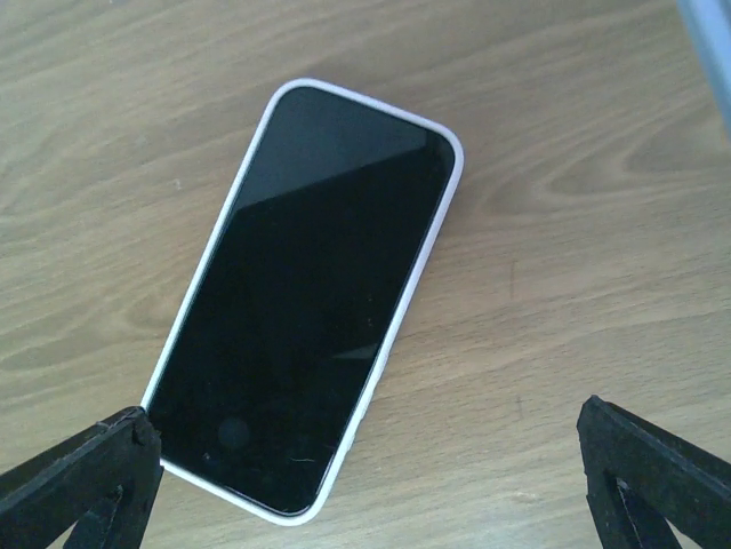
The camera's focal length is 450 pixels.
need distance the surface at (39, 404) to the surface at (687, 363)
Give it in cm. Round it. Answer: 25 centimetres.
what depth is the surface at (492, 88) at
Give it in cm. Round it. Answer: 17 centimetres.
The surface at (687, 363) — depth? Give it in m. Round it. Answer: 0.15 metres.
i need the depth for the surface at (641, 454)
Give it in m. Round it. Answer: 0.07 metres.
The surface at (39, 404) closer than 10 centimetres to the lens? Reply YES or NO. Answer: NO.
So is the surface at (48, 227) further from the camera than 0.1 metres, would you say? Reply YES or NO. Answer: YES.
